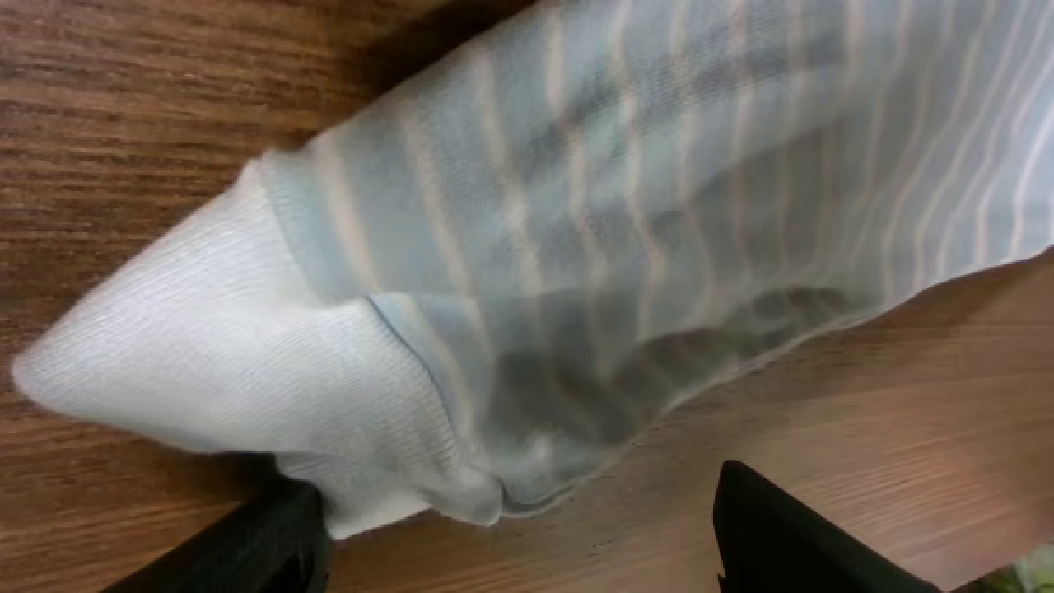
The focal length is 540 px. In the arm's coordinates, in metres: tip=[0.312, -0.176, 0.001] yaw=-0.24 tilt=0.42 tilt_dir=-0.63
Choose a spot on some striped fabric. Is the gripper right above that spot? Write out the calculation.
Striped fabric: at (671, 180)
Where the gripper would land: (511, 463)
Gap right in the picture ≈ 0.029 m
Gap up in the picture ≈ 0.048 m
Picture right, in the arm's axes = (cos(yaw), sin(yaw)) = (cos(-0.24), sin(-0.24)) = (0.971, -0.238)
Picture up, in the arm's axes = (-sin(yaw), cos(yaw)) = (0.238, 0.971)
Move = gap right × picture right + gap up × picture up = 0.029 × (0.971, -0.238) + 0.048 × (0.238, 0.971) = (0.040, 0.040) m
Goal = tip + move = (0.312, -0.176) + (0.040, 0.040) = (0.352, -0.136) m
Length of the move = √(0.040² + 0.040²) = 0.057 m
Lined up (within 0.02 m)? 0.057 ≥ 0.02, so no
